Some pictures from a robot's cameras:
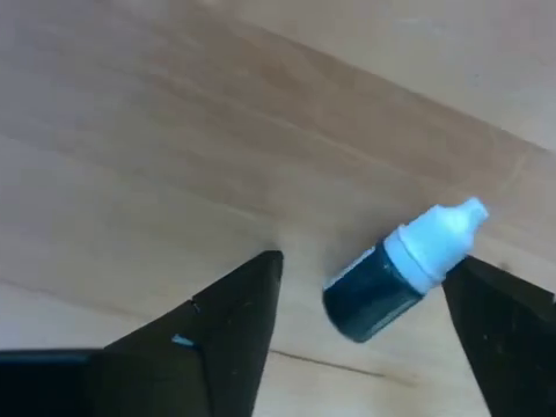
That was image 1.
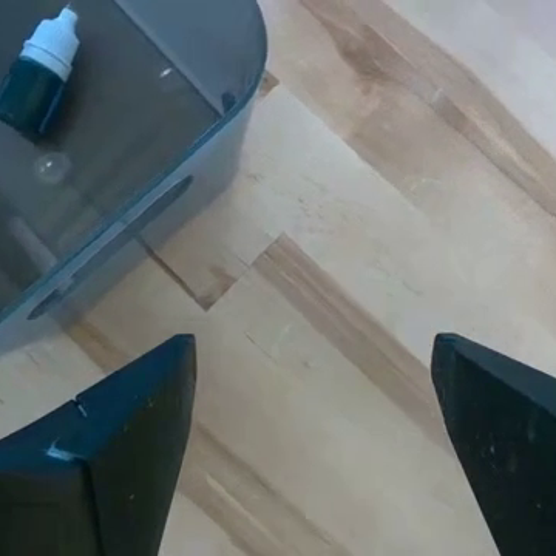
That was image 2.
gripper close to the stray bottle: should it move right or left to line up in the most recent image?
left

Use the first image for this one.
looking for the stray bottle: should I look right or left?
right

